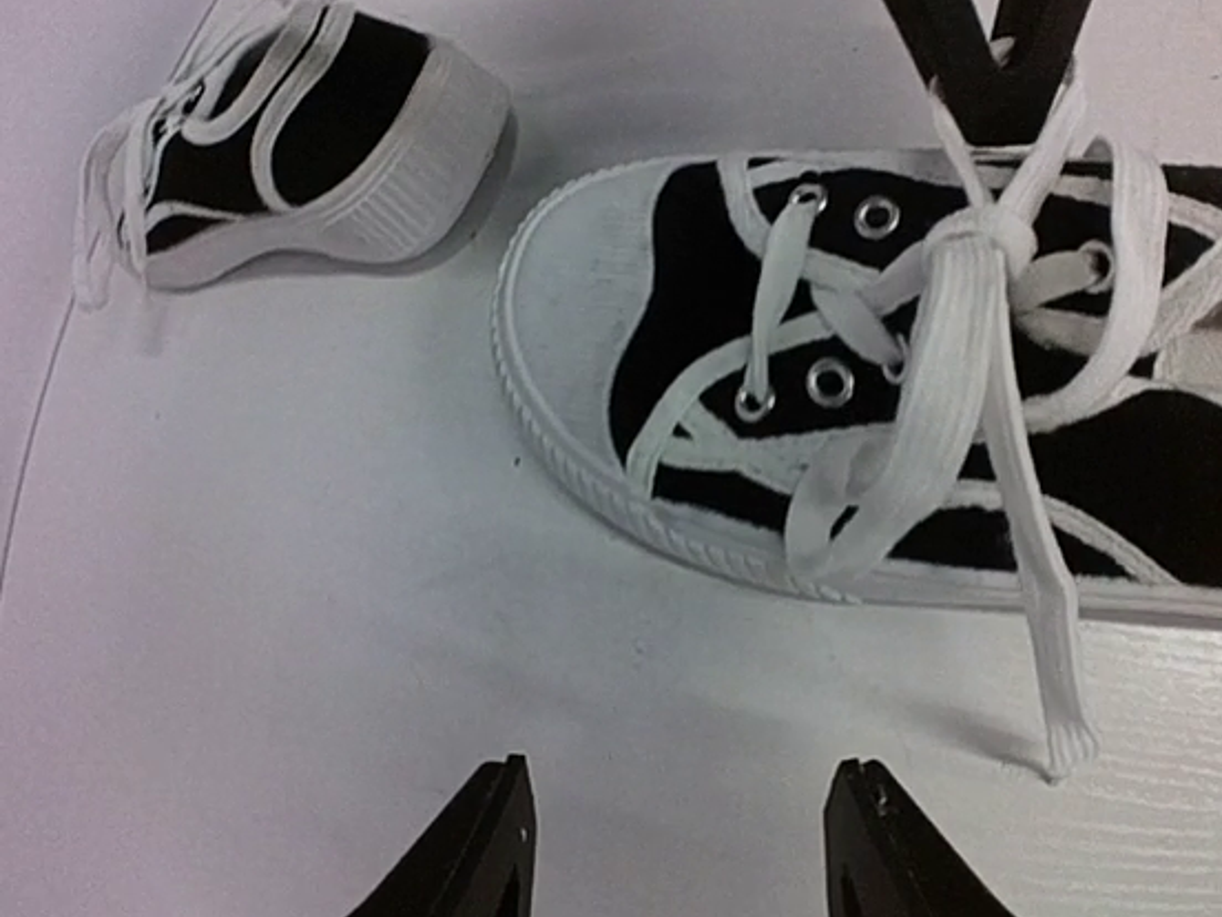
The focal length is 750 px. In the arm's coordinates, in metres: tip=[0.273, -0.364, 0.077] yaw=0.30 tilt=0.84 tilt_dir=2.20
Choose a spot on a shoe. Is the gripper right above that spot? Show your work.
Shoe: at (333, 129)
Going straight down, the gripper lands at: (801, 738)
Error right in the picture ~ -0.112 m
Error up in the picture ~ 0.156 m
Picture right, in the arm's axes = (cos(yaw), sin(yaw)) = (cos(0.30), sin(0.30)) = (0.955, 0.296)
Picture up, in the arm's axes = (-sin(yaw), cos(yaw)) = (-0.296, 0.955)
Move = error right * picture right + error up * picture up = -0.112 * (0.955, 0.296) + 0.156 * (-0.296, 0.955) = (-0.153, 0.116) m
Goal = tip + move = (0.273, -0.364) + (-0.153, 0.116) = (0.120, -0.248) m
Length of the move = sqrt((-0.153)**2 + 0.116**2) = 0.192 m
Lined up (within 0.02 m)? 0.192 >= 0.02, so no
